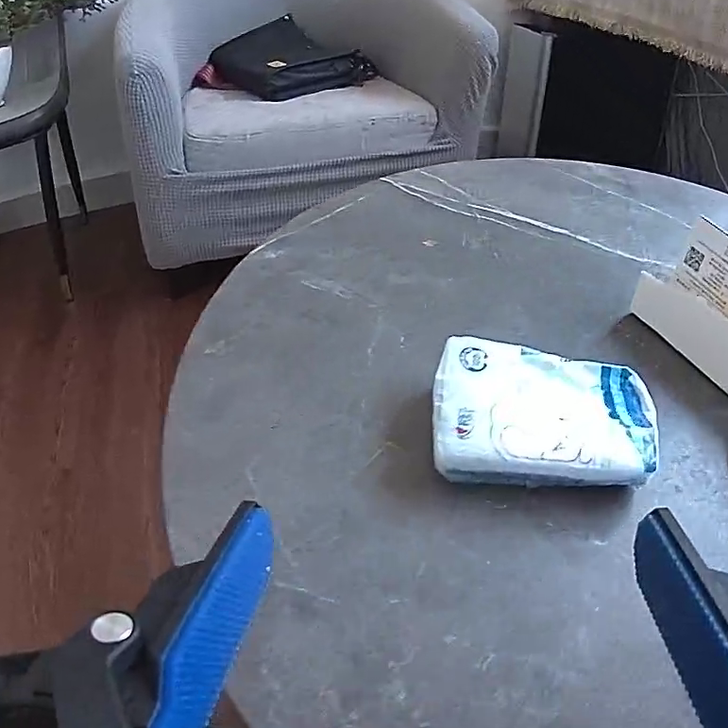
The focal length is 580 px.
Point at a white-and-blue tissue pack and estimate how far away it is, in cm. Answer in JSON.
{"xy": [541, 427], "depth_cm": 18.7}
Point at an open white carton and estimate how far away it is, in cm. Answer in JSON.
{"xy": [725, 302], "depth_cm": 25.0}
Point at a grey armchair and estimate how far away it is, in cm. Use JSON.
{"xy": [296, 104], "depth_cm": 100.9}
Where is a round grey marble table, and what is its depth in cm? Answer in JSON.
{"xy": [456, 680], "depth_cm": 13.8}
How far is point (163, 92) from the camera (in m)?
0.78
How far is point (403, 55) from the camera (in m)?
1.09
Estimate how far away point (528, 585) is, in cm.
16.3
